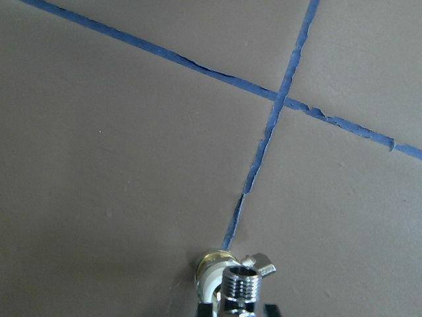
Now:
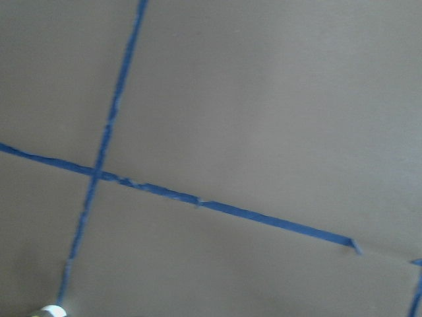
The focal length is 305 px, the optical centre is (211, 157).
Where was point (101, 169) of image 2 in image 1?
[286, 95]
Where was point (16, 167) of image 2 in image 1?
[189, 82]
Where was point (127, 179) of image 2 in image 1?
[314, 109]
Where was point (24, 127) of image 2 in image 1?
[204, 40]
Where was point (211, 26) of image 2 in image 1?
out of view
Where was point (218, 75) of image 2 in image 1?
[412, 19]
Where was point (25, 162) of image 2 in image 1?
[201, 77]
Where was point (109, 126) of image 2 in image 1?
[298, 52]
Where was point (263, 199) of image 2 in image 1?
out of view
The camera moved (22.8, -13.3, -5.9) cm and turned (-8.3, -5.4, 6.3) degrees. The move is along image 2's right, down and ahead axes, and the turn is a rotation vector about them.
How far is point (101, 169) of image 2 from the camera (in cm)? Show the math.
In image 1: (286, 95)
Lens distortion: small
Without the rotation = (286, 95) rotated by (8.3, 5.4, -6.3) degrees = (311, 35)
Shift in x = 311 − 101 = 210 px
Pixels from centre = 311 − 211 = 100 px
Depth = (focal length × move right − pixels from centre × move ahead) / shift = (305 × 22.8 − 100 × (-5.9)) / 210 = (6954 − (-590)) / 210 = 7544 / 210 = 35.9 cm
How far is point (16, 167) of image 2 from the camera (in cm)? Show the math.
In image 1: (189, 82)
Lens distortion: small
Without the rotation = (189, 82) rotated by (8.3, 5.4, -6.3) degrees = (206, 35)
Shift in x = 206 − 16 = 190 px
Pixels from centre = 206 − 211 = -5 px
Depth = (focal length × move right − pixels from centre × move ahead) / shift = (305 × 22.8 − (-5) × (-5.9)) / 190 = (6954 − 29.5) / 190 = 6924.5 / 190 = 36.4 cm
